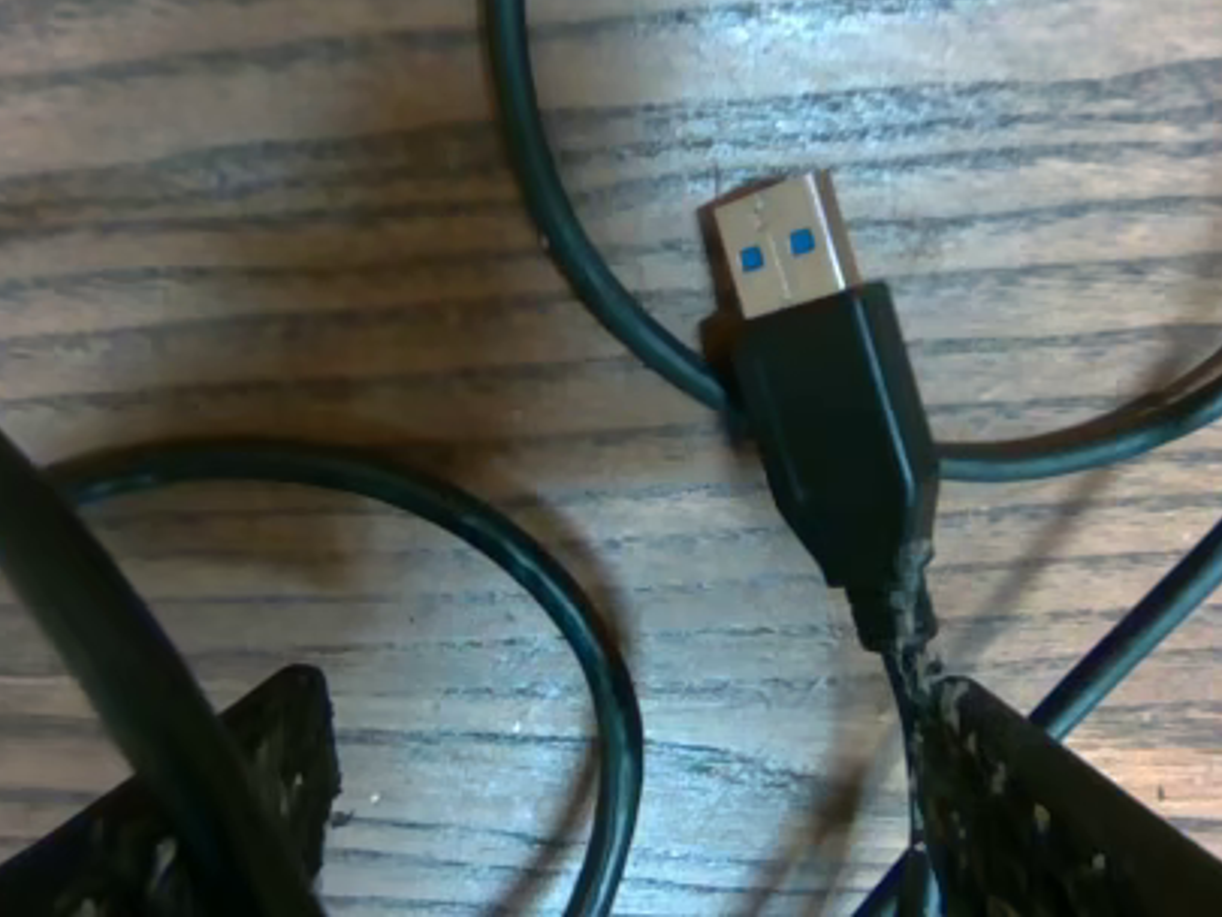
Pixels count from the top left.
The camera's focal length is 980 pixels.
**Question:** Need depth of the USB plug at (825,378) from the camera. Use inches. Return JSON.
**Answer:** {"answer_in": 3.8}

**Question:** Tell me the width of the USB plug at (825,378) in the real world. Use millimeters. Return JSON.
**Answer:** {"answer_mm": 16}

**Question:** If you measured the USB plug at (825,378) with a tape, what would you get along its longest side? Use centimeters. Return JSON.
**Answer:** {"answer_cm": 4.9}

